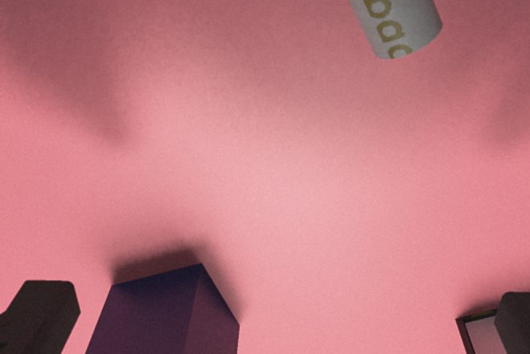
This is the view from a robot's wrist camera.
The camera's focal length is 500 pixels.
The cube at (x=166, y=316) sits 12.9 centimetres from the camera.
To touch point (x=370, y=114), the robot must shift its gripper 1.9 centimetres right, 2.2 centimetres up and 3.7 centimetres forward.
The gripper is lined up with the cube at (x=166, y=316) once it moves 3.2 centimetres left and 3.0 centimetres down.
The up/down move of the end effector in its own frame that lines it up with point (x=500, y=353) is 5.0 centimetres down.
